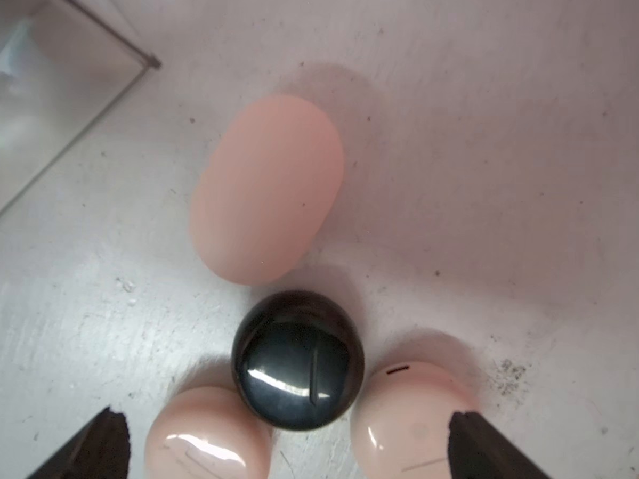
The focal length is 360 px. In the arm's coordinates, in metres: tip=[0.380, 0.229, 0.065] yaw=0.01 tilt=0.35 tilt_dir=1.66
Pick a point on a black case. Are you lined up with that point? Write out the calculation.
Black case: at (298, 360)
Spot straight below the gripper: (301, 369)
Gap right in the picture: about -0.001 m
Gap up in the picture: about 0.003 m
Picture right, in the arm's axes = (cos(yaw), sin(yaw)) = (cos(0.01), sin(0.01)) = (1.000, 0.010)
Picture up, in the arm's axes = (-sin(yaw), cos(yaw)) = (-0.010, 1.000)
Move = gap right * picture right + gap up * picture up = -0.001 * (1.000, 0.010) + 0.003 * (-0.010, 1.000) = (-0.001, 0.003) m
New position = tip + move = (0.380, 0.229) + (-0.001, 0.003) = (0.379, 0.232) m
Distance to move = sqrt((-0.001)^2 + 0.003^2) = 0.003 m
Lined up (within 0.02 m)? 0.003 < 0.02, so yes
